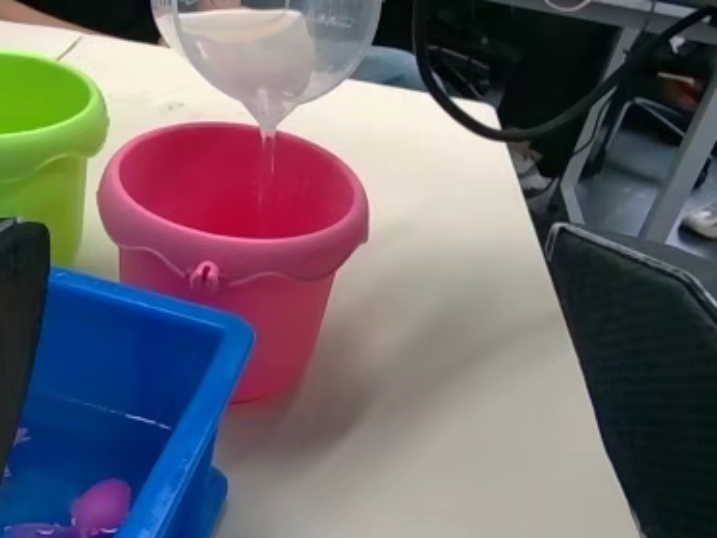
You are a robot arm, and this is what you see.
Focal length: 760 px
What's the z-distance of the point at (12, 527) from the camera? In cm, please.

24.6 cm

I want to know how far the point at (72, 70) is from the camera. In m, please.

0.367 m

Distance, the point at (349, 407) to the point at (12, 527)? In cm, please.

15.3 cm

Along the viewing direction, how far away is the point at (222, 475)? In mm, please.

286 mm

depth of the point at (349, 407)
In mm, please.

351 mm

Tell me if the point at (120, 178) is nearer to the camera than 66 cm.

yes

